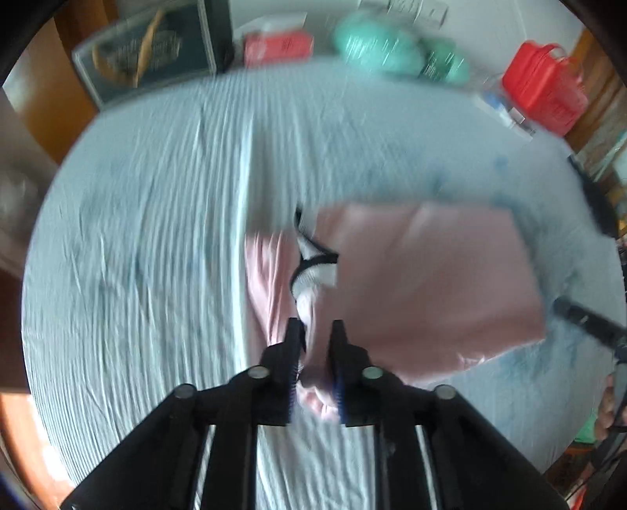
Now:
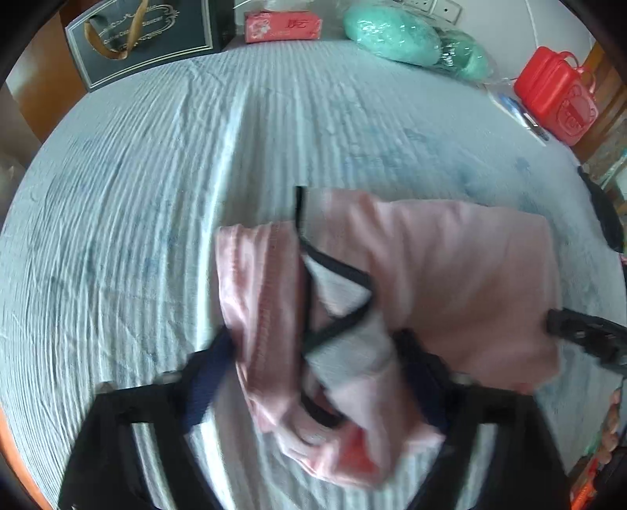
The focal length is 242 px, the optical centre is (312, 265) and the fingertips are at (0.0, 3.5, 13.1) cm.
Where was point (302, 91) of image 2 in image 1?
[300, 115]
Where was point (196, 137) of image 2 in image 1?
[216, 162]
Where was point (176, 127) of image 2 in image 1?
[197, 153]
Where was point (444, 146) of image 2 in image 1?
[422, 155]
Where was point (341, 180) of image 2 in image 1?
[333, 194]
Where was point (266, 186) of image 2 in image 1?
[276, 203]
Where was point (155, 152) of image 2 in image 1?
[183, 176]
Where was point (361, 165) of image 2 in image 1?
[350, 180]
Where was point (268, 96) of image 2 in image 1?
[271, 123]
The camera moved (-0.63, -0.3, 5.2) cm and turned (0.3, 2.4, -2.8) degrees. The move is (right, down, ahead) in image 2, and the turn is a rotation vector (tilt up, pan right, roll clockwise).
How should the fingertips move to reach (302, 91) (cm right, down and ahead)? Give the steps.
Same point in image 1: (300, 115)
Lens distortion: too large to triangulate
Depth ≈ 19.5 cm
Right of the camera ≈ -1.0 cm
Down from the camera ≈ -17.3 cm
From the fingertips = (right, down, depth) − fingertips = (-1.0, -17.3, 19.5) − (0.0, 3.5, 13.1) = (-1.0, -20.8, 6.4) cm
Would closing now pinch that exact spot? no
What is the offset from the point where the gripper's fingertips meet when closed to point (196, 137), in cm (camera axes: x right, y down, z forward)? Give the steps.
Same point in image 1: (216, 162)
Lens distortion: too large to triangulate
Depth ≈ 16.2 cm
Right of the camera ≈ -9.5 cm
Down from the camera ≈ -10.5 cm
From the fingertips = (right, down, depth) − fingertips = (-9.5, -10.5, 16.2) − (0.0, 3.5, 13.1) = (-9.5, -14.0, 3.1) cm
Would closing now pinch that exact spot? no
